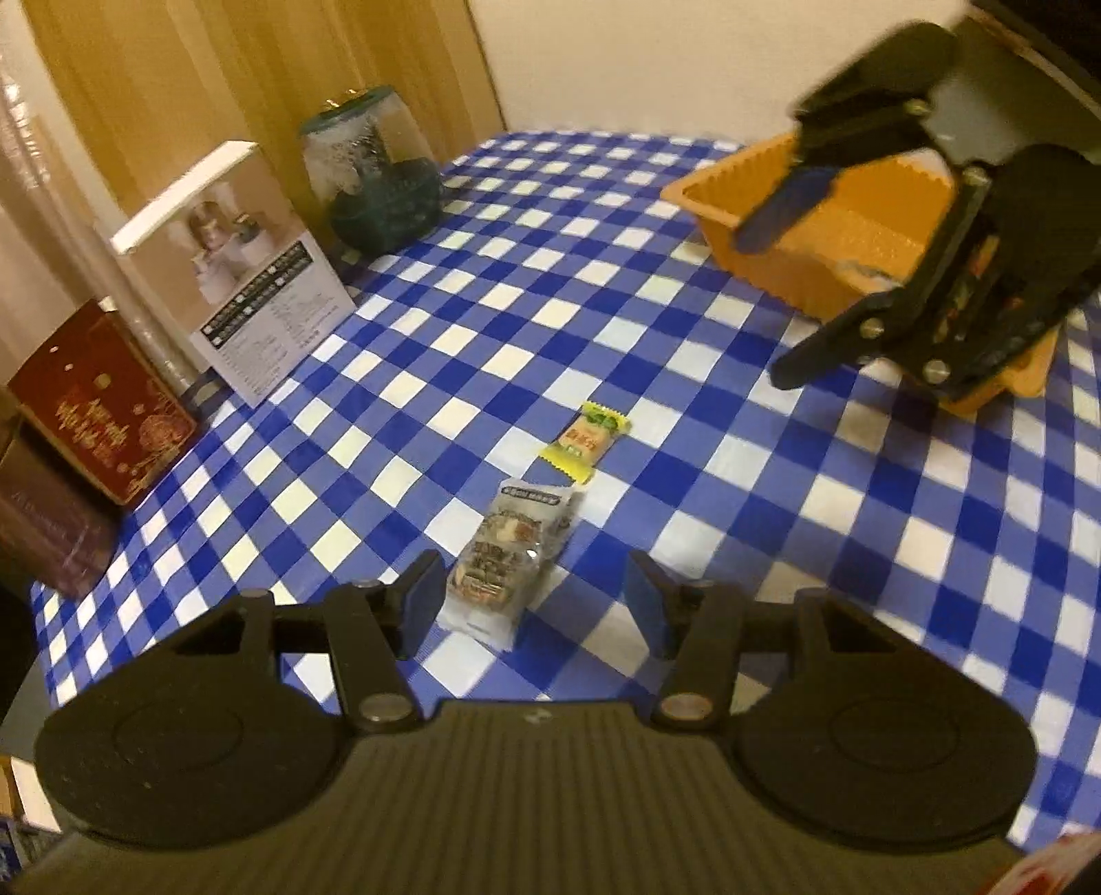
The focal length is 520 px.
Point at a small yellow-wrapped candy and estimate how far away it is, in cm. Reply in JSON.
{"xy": [587, 445], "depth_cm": 27.2}
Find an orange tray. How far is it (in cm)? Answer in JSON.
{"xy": [826, 228], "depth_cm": 35.8}
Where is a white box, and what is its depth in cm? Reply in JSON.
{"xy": [238, 276], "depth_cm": 33.7}
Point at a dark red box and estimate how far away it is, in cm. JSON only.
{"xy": [97, 407], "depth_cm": 29.7}
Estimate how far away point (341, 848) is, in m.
0.04
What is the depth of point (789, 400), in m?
0.27
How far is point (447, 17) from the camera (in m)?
0.50
